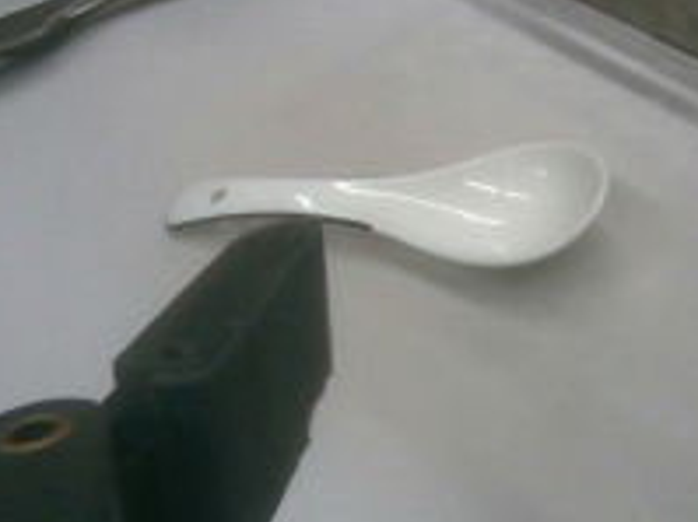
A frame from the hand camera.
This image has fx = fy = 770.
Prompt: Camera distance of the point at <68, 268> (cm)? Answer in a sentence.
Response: Measured from the camera, the point at <68, 268> is 25.0 cm away.

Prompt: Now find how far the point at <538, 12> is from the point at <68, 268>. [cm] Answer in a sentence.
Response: Going straight from the point at <68, 268> to the point at <538, 12> covers 17.9 cm.

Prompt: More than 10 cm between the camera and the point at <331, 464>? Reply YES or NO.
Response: YES

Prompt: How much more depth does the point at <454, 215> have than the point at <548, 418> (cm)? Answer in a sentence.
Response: The range offset of the point at <454, 215> beyond the point at <548, 418> is 2.8 cm.

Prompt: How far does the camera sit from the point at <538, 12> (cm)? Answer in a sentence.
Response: The depth of the point at <538, 12> is 27.1 cm.

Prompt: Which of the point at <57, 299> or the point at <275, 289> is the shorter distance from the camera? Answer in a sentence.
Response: Between the point at <57, 299> and the point at <275, 289>, the lens is nearest to the point at <275, 289>.

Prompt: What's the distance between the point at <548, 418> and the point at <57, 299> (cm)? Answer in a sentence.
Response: From the point at <548, 418> to the point at <57, 299> it is 14.7 cm.

